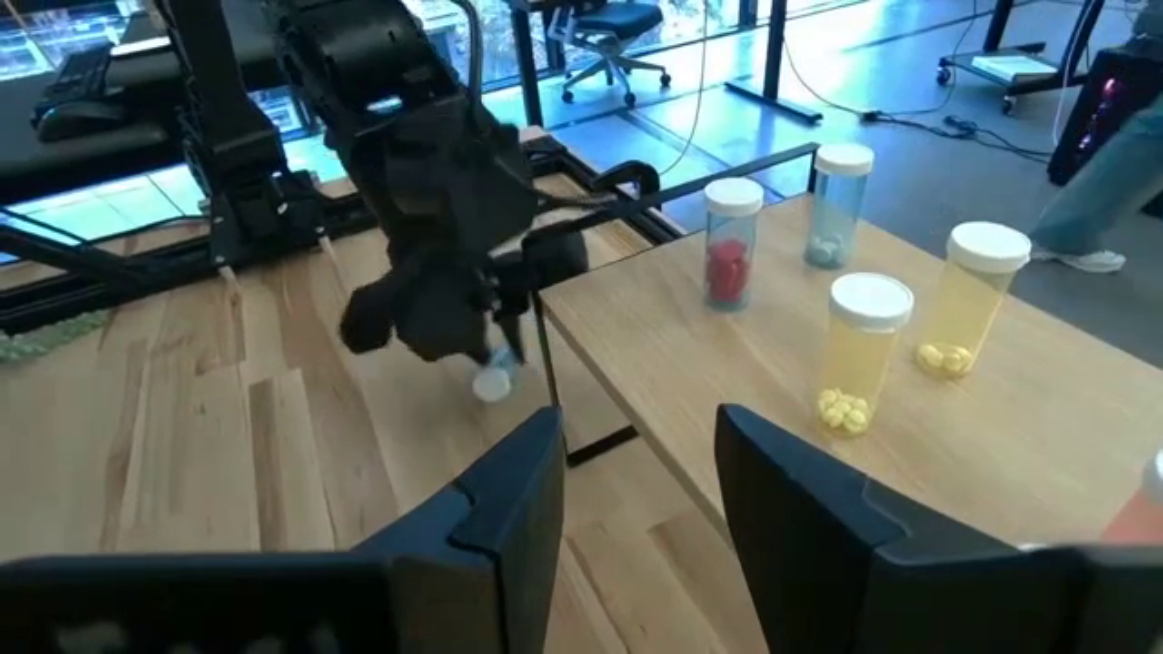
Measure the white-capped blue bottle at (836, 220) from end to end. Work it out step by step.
True size: about 6.4 cm
Edges: (831, 267), (846, 144)
Size in the image = sqrt((846 - 831)^2 + (267 - 144)^2) = 124 px
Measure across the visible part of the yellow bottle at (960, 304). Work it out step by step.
True size: about 6.6 cm
Edges: (927, 371), (1000, 226)
Size in the image = sqrt((1000 - 927)^2 + (371 - 226)^2) = 162 px
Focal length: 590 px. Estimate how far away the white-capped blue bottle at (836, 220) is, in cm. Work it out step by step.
Distance = focal length * true size / size in the image = 590 * 6.4 / 124 = 30.5 cm
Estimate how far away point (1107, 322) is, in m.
1.670
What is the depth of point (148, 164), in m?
0.895
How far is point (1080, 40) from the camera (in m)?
2.713
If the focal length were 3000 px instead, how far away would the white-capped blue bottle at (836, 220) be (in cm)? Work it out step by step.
Distance = focal length * true size / size in the image = 3000 * 6.4 / 124 = 154.8 cm
